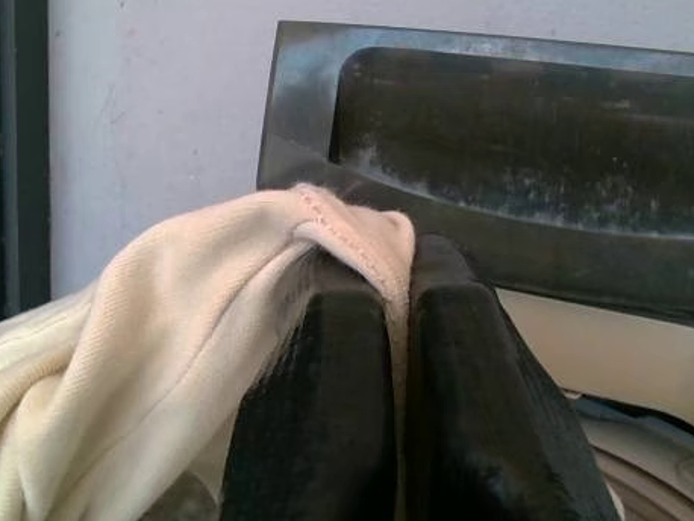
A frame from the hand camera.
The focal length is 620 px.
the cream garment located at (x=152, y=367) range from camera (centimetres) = 9.9
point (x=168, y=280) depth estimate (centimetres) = 9.7
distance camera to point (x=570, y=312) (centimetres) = 40.1
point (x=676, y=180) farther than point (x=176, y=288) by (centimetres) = 28.3
